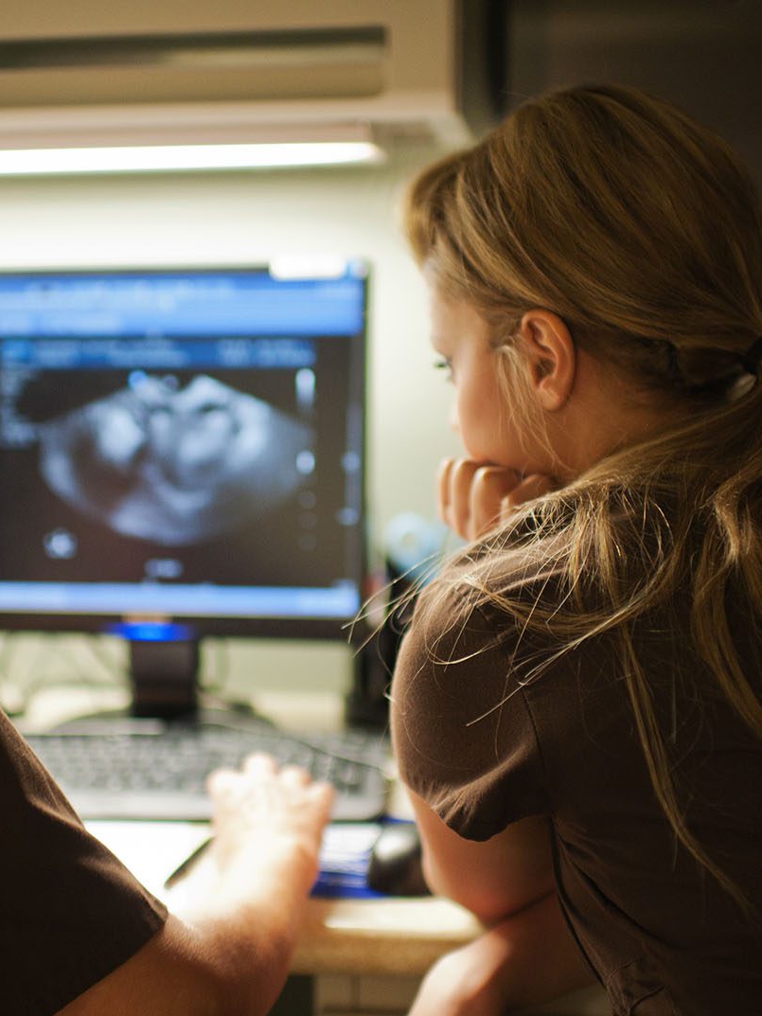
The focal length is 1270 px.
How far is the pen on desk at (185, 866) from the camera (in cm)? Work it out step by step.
Edges: (212, 837), (167, 888)
Real size: about 5.9 cm
Size in the image = sqrt((212 - 167)^2 + (888 - 837)^2) = 68 px
Distance from the camera = focal length * real size / size in the image = 1270 * 5.9 / 68 = 110.2 cm
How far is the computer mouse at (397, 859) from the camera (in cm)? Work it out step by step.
Edges: (398, 822), (397, 896)
Real size: about 6.1 cm
Size in the image = sqrt((398 - 397)^2 + (896 - 822)^2) = 74 px
Distance from the camera = focal length * real size / size in the image = 1270 * 6.1 / 74 = 104.7 cm
